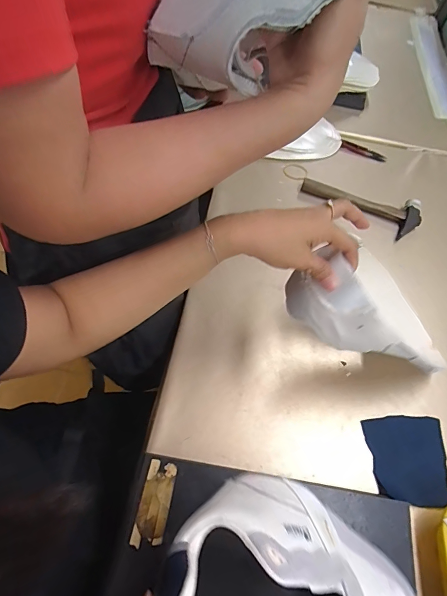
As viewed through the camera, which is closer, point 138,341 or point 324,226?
point 324,226

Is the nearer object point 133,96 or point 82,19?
point 82,19

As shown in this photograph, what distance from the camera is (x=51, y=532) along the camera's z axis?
0.777 feet

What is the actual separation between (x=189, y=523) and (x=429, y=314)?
47.1 centimetres

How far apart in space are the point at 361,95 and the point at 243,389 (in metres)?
0.70

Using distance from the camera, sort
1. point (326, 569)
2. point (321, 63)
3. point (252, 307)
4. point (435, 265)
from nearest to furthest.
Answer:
point (321, 63) → point (326, 569) → point (252, 307) → point (435, 265)

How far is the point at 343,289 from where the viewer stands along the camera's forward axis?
14.40 inches

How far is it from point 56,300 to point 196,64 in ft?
0.77

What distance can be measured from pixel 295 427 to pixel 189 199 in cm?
32.4

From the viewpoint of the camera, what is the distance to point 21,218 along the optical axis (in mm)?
249

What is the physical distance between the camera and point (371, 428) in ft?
1.54

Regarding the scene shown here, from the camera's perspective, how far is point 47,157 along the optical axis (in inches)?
8.70

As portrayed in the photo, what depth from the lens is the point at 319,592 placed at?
11.32 inches

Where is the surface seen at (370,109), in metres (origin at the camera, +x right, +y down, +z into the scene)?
(0.331, -0.426, 0.817)

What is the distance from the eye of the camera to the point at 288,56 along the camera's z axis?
0.28 m

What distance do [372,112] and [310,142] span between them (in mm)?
203

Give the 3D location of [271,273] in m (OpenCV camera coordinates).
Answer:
(0.075, -0.039, 0.567)

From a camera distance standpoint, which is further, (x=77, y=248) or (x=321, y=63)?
(x=77, y=248)

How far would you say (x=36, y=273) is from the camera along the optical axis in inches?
14.49

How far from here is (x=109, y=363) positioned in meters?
0.50

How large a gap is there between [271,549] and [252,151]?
0.31 metres

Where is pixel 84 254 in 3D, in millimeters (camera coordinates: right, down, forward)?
(-144, -45, 375)

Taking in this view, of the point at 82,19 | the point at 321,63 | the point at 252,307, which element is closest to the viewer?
the point at 82,19
